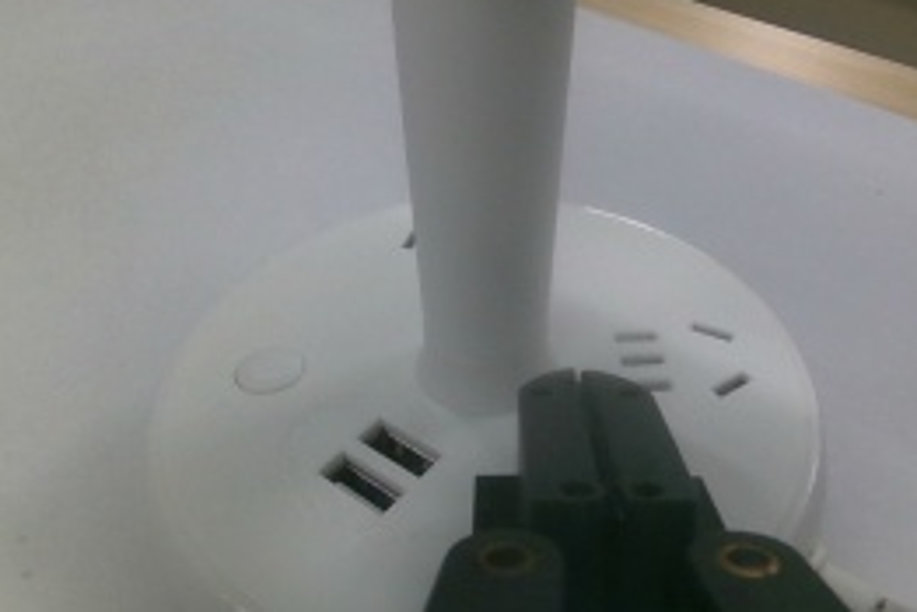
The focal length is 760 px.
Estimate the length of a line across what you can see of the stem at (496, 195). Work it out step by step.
True span ≈ 2.0 cm
Edges: (411, 195), (558, 195)
Apparent span = 558 − 411 = 147 px
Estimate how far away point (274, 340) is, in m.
0.137
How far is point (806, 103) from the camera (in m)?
0.270
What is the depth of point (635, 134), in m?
0.254
